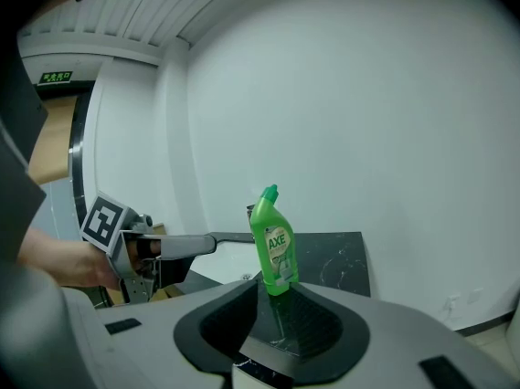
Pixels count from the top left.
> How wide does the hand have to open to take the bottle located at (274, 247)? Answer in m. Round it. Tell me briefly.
Around 0.08 meters, I'd say.
